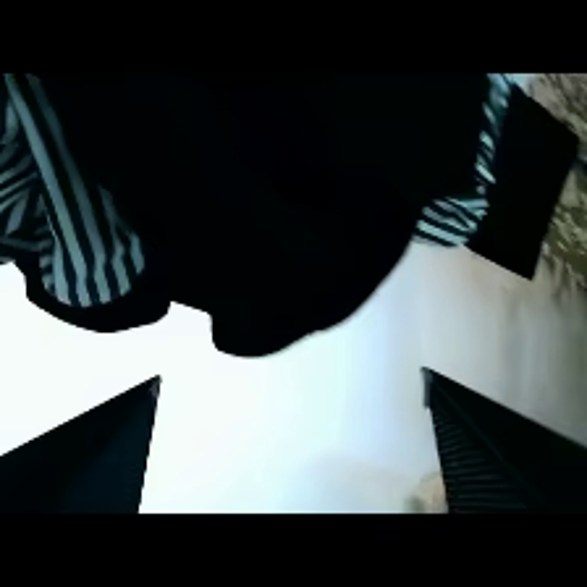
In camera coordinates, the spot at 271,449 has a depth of 32.1 centimeters.
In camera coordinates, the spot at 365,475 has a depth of 33.2 centimeters.
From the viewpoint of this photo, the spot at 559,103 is 40.6 centimeters away.
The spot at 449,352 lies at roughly 36.2 centimeters from the camera.
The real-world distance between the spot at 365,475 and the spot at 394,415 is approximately 3.6 centimeters.
